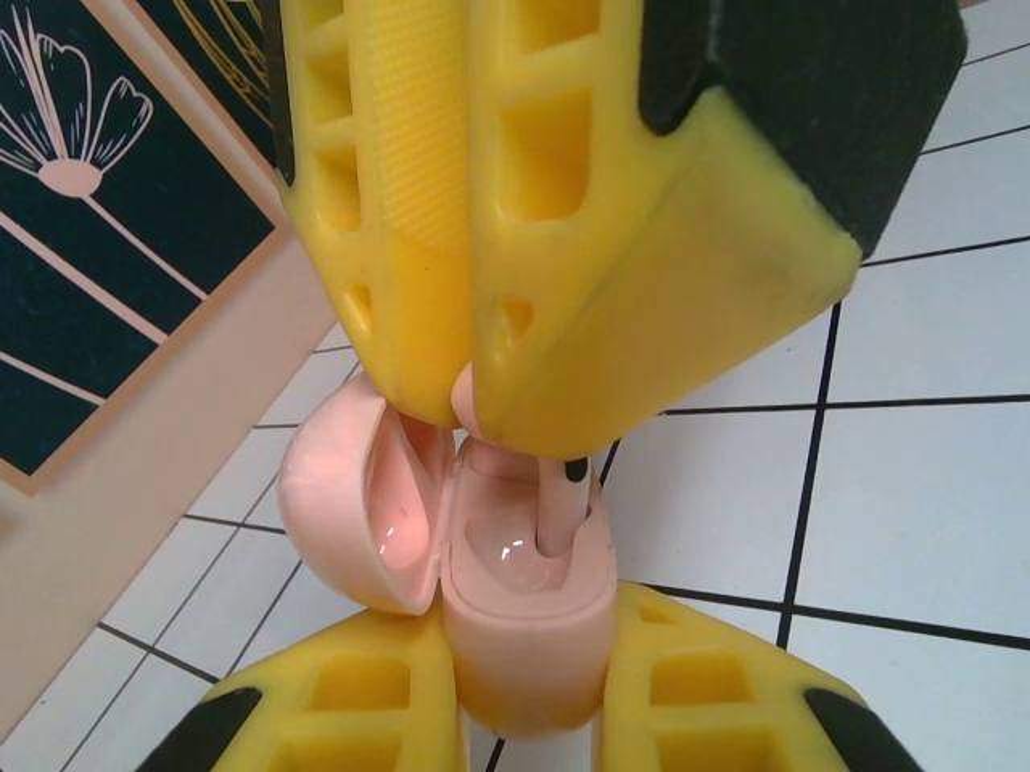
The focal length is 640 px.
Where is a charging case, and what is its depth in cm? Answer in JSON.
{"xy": [523, 620], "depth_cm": 6.5}
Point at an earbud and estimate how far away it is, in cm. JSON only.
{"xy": [559, 518], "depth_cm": 7.4}
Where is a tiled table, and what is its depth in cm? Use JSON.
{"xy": [934, 533], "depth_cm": 22.7}
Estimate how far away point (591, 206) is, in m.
0.05
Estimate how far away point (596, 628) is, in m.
0.07
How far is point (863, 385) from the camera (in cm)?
28.6
